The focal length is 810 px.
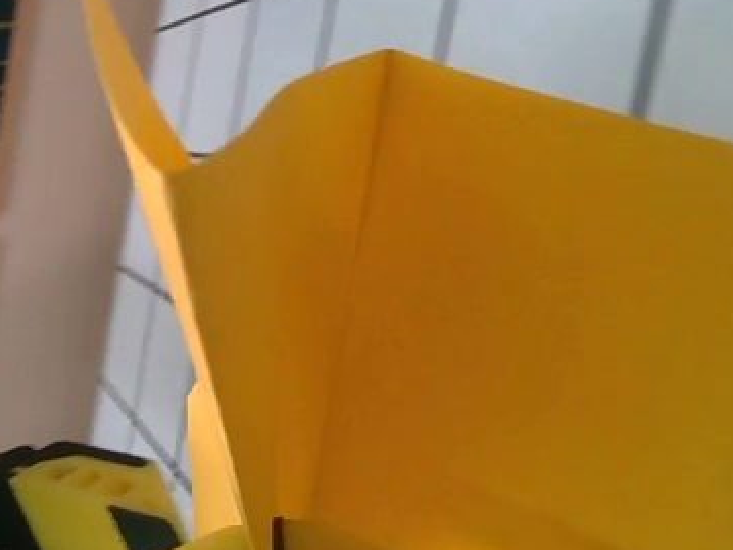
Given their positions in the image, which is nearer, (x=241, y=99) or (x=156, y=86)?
(x=241, y=99)

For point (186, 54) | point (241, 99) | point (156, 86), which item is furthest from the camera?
point (156, 86)

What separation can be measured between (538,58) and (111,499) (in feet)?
0.63

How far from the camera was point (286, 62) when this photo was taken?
0.44 meters

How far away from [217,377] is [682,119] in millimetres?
190

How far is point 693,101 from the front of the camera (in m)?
0.22

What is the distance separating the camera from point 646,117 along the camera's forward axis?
236mm

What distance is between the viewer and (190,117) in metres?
0.56

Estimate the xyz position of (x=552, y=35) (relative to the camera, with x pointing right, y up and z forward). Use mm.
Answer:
(59, 77, 270)

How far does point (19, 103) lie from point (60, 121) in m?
0.04

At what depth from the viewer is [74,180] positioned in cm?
67.5

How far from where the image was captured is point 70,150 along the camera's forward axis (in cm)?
67.0

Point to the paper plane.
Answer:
[584, 348]

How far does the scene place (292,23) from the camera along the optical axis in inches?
17.15

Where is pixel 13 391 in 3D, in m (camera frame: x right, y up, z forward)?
(-0.313, -0.104, 0.681)

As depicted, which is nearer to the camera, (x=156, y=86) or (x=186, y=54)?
(x=186, y=54)

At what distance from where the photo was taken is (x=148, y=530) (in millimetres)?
196

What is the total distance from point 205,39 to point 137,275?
193 mm
